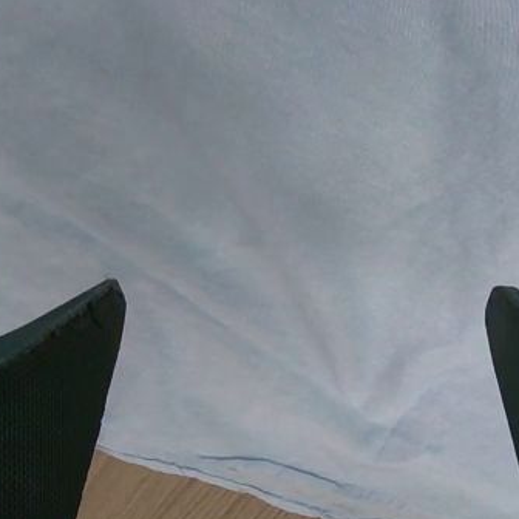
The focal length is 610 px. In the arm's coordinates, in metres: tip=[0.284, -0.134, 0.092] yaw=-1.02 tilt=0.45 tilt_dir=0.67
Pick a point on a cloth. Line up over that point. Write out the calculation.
Cloth: at (317, 94)
Going straight down, the gripper lands at: (324, 184)
Gap right in the picture ≈ -0.002 m
Gap up in the picture ≈ 0.033 m
Picture right, in the arm's axes = (cos(yaw), sin(yaw)) = (cos(-1.02), sin(-1.02)) = (0.523, -0.852)
Picture up, in the arm's axes = (-sin(yaw), cos(yaw)) = (0.852, 0.523)
Move = gap right · picture right + gap up · picture up = -0.002 · (0.523, -0.852) + 0.033 · (0.852, 0.523) = (0.027, 0.019) m
New position = tip + move = (0.284, -0.134) + (0.027, 0.019) = (0.311, -0.115) m
Distance to move = √(0.027² + 0.019²) = 0.033 m
Lined up to begin with (within 0.02 m)? 0.033 ≥ 0.02, so no
